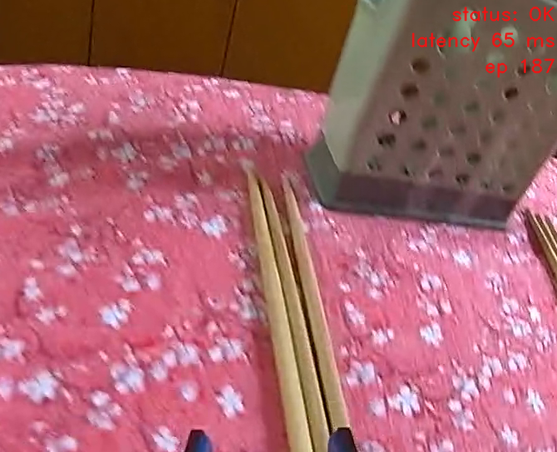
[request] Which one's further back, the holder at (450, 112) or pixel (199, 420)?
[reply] holder at (450, 112)
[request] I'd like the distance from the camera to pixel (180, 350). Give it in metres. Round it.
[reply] 0.18
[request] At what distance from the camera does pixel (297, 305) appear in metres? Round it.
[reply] 0.20
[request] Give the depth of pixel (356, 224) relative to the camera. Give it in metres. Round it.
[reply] 0.26
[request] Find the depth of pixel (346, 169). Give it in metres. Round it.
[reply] 0.26
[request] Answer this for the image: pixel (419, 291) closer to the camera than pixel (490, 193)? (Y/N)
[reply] Y.
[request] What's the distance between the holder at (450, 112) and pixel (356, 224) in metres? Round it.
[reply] 0.08
